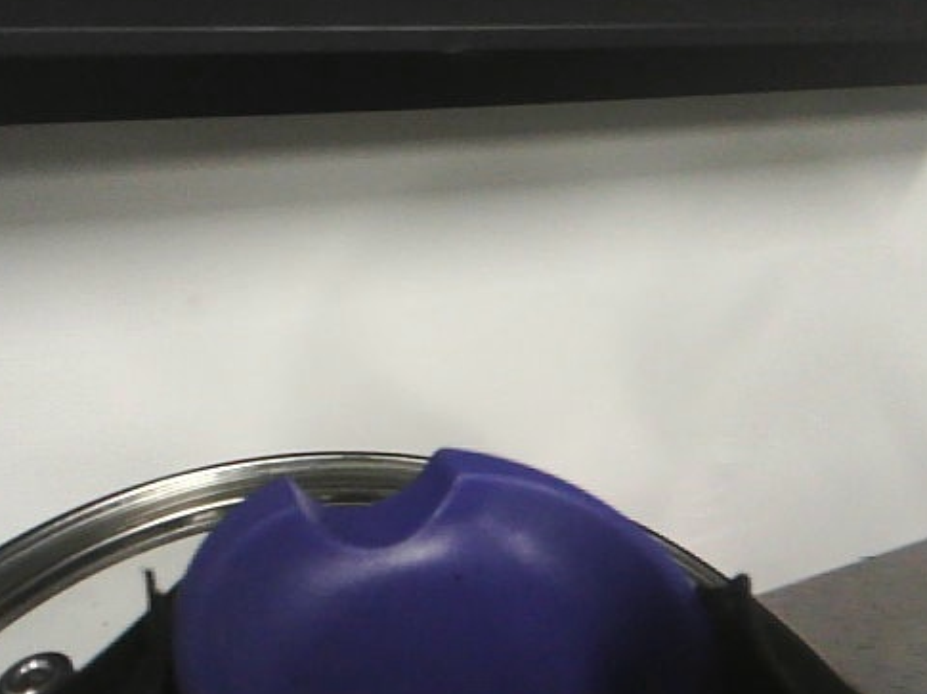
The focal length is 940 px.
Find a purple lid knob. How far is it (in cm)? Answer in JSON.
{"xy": [448, 673], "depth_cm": 10.3}
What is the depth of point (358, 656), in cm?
10.2
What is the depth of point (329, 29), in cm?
24.6
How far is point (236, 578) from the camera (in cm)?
10.2
